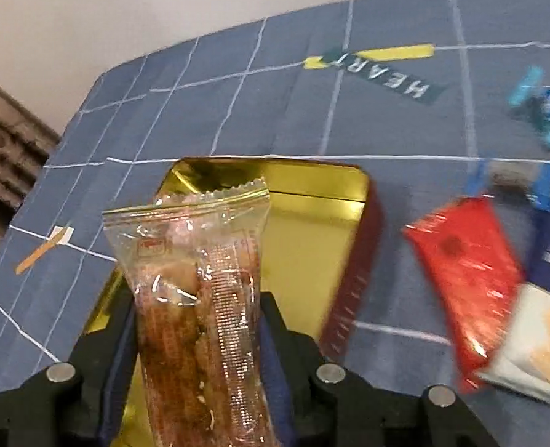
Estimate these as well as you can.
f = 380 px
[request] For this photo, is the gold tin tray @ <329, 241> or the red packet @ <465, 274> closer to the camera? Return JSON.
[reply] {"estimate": "red packet"}
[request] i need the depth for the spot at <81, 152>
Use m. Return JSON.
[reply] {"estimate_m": 0.527}
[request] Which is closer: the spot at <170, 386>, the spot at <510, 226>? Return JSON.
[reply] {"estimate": "spot at <170, 386>"}
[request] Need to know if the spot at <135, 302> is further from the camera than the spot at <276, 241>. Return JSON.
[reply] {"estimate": false}
